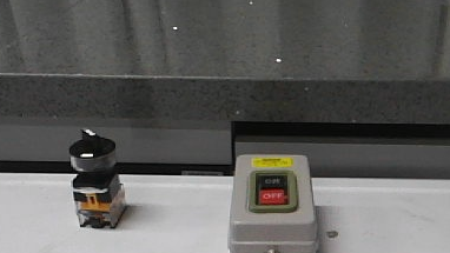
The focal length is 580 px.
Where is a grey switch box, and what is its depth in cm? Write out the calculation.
Location: (273, 242)
Edge pixels: (230, 217), (316, 217)
Size in pixels = 316 - 230 = 86 px
Physical size ≈ 5.6 cm
Depth = focal length · physical size / size in pixels = 580 · 5.6 / 86 = 37.8 cm
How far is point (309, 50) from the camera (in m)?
0.55
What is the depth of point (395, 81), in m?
0.47
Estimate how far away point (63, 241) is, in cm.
44.1
